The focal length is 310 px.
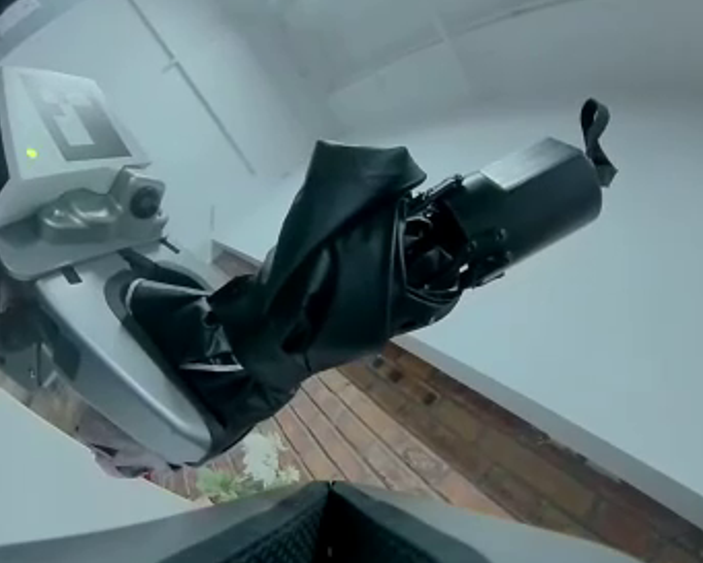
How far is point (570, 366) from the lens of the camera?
0.39 metres

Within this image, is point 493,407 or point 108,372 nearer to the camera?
point 108,372

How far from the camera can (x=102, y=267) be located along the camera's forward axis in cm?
12.7

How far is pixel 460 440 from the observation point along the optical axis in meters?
0.50

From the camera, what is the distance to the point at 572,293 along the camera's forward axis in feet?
1.58

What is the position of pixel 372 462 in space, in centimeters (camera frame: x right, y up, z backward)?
(4.4, -35.0, -54.1)

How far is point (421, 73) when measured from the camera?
1.86 m

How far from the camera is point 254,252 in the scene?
1.51 meters

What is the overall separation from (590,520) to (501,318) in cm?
34.7

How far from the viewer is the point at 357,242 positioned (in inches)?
4.43

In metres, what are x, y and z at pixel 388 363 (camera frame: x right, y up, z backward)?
(0.091, -0.196, -0.727)

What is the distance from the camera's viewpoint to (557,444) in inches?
16.11

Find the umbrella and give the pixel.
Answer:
(367, 262)

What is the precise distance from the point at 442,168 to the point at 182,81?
7.579ft

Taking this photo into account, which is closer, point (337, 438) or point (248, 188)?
point (337, 438)

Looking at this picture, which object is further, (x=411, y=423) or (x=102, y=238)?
(x=411, y=423)

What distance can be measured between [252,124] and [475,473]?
2887mm

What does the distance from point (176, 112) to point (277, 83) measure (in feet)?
2.99
